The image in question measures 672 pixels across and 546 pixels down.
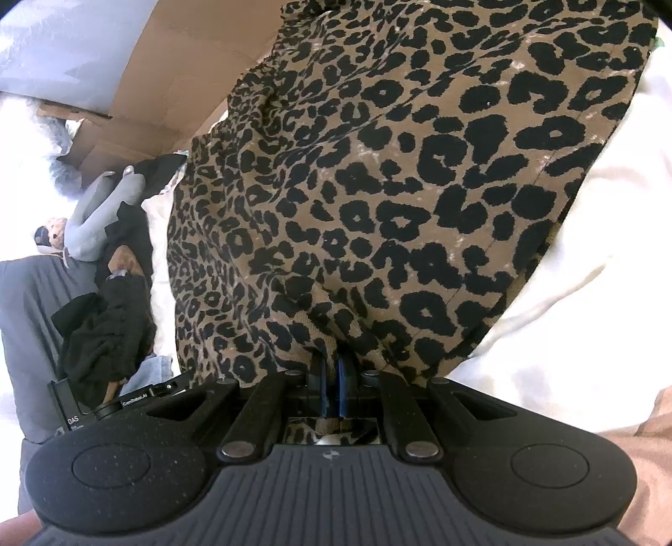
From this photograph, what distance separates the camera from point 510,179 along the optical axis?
0.374 ft

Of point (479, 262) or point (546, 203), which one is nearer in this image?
point (546, 203)

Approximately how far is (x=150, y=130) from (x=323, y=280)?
1.870 feet

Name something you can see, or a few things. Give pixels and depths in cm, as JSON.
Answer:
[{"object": "grey soft toy", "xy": [101, 210], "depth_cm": 47.1}]

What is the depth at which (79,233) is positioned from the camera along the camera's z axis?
0.47 m

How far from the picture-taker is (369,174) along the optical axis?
0.548 ft

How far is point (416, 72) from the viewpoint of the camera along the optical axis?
0.515 feet

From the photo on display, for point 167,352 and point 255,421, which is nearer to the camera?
point 255,421

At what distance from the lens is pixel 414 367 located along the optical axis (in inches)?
5.52

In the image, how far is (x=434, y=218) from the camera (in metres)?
0.14

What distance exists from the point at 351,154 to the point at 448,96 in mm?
66

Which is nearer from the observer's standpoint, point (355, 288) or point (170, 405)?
point (170, 405)

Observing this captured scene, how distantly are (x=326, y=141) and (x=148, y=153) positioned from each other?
22.97 inches

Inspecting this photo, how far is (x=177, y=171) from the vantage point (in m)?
0.53

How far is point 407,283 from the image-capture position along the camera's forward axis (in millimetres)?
151

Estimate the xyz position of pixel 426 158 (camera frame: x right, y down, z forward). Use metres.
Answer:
(0.045, -0.064, 0.145)

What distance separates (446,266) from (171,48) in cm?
48.6

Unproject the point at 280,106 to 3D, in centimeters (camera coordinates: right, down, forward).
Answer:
(-5.3, -17.1, 26.4)
